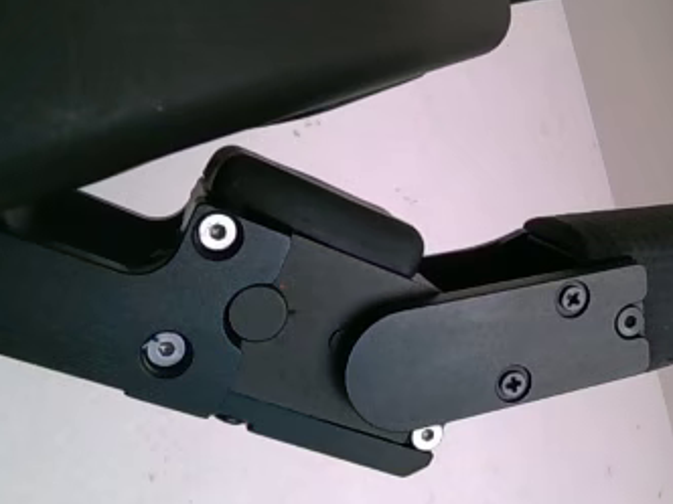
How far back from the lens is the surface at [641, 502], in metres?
0.470 m
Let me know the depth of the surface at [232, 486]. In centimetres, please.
22.3 cm
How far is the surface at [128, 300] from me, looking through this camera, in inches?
3.1 in
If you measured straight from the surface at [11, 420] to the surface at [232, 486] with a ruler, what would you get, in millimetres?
67 mm
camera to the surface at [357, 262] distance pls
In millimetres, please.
83 mm
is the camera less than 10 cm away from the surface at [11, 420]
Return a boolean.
false
